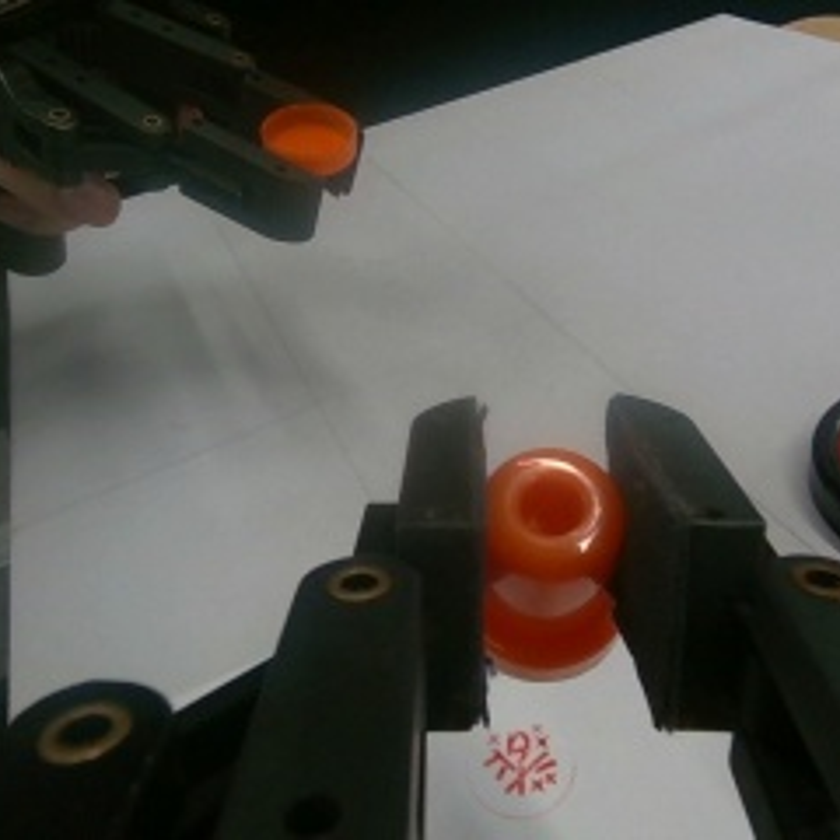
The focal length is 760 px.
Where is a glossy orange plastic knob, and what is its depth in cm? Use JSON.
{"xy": [554, 533], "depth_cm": 8.3}
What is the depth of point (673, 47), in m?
0.50
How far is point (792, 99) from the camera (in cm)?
41.1
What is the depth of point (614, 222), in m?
0.34
